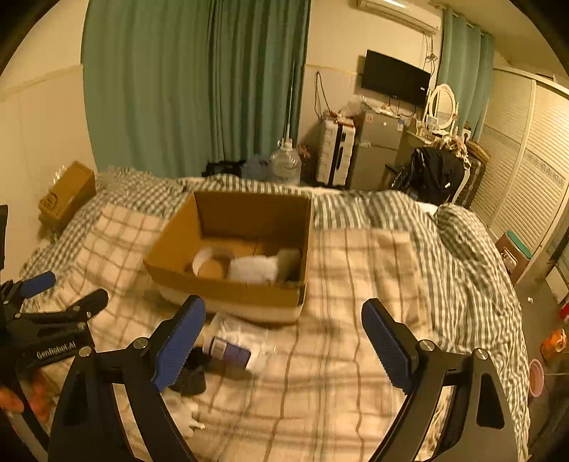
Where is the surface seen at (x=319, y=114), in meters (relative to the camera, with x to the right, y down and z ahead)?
(0.354, -1.223, 1.914)

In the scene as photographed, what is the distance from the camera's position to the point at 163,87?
101.2 centimetres

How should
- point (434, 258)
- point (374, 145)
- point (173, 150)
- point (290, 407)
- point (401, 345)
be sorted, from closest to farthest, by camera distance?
point (401, 345) < point (290, 407) < point (434, 258) < point (173, 150) < point (374, 145)

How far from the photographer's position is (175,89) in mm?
1147

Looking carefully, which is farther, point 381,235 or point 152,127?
point 152,127

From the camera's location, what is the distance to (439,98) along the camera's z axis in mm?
1518

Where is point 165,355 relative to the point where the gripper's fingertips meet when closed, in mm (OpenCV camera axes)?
(-46, 8, -64)

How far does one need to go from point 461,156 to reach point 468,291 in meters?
1.21

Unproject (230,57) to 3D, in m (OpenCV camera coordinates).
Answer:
(-0.496, -1.688, 1.485)

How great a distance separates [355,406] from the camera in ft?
0.64

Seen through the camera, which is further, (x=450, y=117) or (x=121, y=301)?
(x=450, y=117)

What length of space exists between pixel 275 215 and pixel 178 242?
0.578 ft

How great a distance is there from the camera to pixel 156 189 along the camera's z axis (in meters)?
0.52

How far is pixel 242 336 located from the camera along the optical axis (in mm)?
259

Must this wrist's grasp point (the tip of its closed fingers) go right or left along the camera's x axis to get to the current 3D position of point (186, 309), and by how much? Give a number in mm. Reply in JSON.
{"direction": "left", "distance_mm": 46}

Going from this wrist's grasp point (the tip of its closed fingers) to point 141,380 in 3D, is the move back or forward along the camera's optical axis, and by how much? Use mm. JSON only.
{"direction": "back", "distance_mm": 79}

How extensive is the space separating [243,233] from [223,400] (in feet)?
0.99

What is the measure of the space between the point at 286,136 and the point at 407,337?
7.496 feet

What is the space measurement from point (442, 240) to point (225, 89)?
210.8 cm

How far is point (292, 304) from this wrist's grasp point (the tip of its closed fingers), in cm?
13.8

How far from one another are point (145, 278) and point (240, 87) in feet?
6.75

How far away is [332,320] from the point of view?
0.30m

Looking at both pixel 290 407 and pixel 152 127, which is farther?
pixel 152 127

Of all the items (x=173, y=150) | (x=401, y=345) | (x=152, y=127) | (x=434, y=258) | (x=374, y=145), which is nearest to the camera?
(x=401, y=345)

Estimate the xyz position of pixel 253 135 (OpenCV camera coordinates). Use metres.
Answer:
(-0.315, -1.063, 2.085)

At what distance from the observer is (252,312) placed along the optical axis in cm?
27.9

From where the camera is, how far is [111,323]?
0.27 meters
